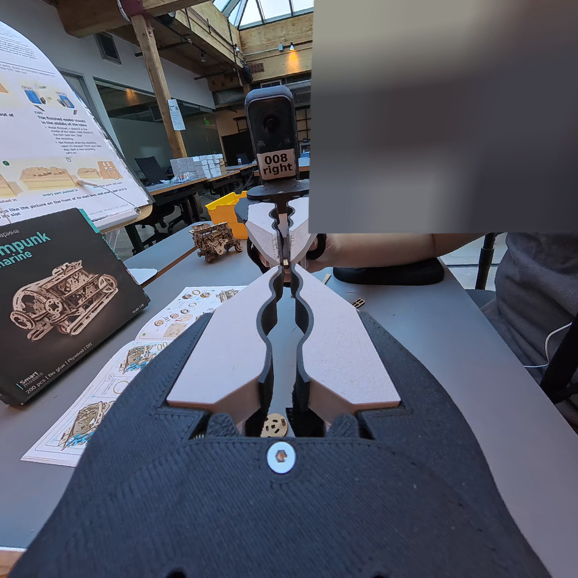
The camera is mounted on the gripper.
Question: Which one is less deep in the scene, point [190, 215] or point [498, 398]?
Answer: point [498, 398]

Question: Point [90, 388] vs point [545, 302]: how much deeper into the scene is the first, in metres? Just the number.
Answer: 0.038

Question: the depth at point [165, 87], in metres? Just the number.
Answer: 3.836

